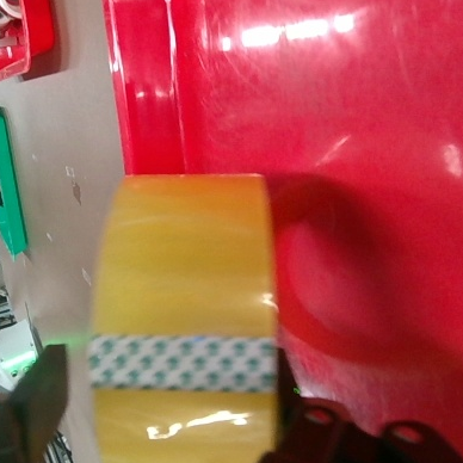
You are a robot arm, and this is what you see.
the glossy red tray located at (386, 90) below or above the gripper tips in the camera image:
above
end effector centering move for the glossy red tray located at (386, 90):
right by 7 cm, then up by 10 cm
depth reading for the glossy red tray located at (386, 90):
14 cm
